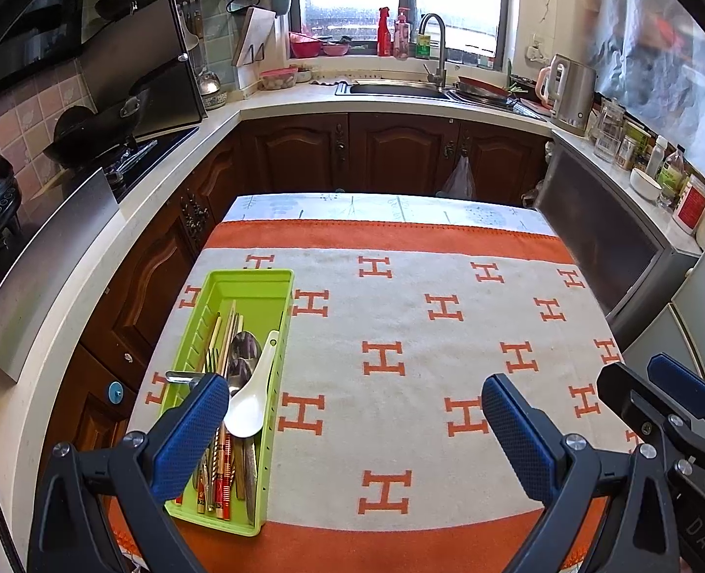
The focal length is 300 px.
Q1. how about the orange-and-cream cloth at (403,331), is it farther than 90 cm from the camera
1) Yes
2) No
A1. 2) No

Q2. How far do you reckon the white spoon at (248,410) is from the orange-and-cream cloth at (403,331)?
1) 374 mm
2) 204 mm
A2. 2) 204 mm

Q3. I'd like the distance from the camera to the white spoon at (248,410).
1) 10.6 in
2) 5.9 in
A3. 1) 10.6 in

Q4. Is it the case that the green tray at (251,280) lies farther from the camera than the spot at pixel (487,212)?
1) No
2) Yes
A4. 1) No

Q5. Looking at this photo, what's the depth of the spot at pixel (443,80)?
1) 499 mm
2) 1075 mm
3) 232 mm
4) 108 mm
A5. 2) 1075 mm

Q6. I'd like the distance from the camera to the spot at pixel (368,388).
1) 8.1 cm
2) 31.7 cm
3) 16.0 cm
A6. 2) 31.7 cm

